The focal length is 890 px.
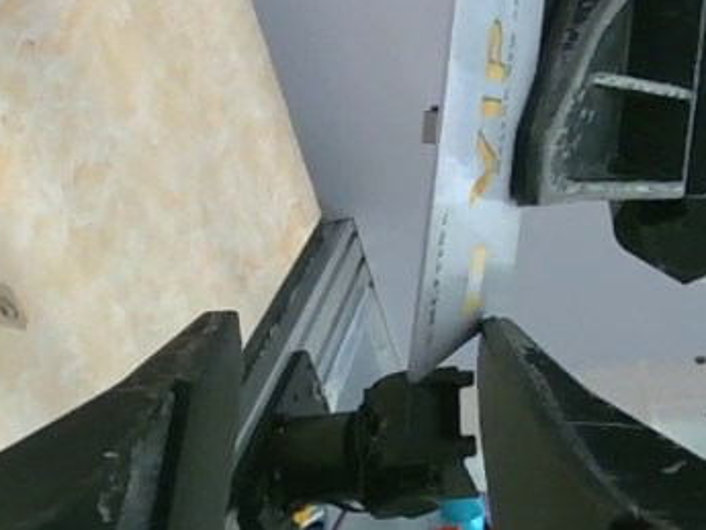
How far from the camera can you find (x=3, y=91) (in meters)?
0.424

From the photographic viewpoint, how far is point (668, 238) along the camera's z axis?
13.11 inches

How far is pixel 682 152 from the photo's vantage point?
0.206 metres

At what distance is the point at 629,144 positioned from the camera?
210 millimetres

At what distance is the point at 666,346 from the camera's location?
88.4cm

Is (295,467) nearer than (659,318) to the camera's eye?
Yes

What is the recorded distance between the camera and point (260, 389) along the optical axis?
2.090ft

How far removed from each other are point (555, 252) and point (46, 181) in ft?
1.775

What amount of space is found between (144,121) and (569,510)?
0.501 meters

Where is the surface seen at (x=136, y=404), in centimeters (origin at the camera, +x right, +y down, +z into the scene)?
(-2.4, 1.6, 10.0)

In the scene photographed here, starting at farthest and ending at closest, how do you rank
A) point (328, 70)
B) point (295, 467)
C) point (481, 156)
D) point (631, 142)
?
point (328, 70)
point (295, 467)
point (631, 142)
point (481, 156)

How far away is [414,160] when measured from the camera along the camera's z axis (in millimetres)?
840

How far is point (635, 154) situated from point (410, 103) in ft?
2.017

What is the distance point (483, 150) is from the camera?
0.138 m

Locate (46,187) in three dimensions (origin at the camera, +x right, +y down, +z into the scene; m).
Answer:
(-0.155, -0.040, 0.445)

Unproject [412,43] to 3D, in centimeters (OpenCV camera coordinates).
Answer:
(5.3, -19.8, 78.5)

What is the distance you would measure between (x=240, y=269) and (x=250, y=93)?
158 millimetres

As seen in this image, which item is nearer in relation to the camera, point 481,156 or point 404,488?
point 481,156

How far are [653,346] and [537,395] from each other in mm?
834

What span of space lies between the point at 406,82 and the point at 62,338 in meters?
0.459

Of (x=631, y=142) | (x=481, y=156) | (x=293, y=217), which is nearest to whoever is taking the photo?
(x=481, y=156)

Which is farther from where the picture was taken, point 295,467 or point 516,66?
point 295,467

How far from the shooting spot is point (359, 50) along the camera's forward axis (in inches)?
31.40
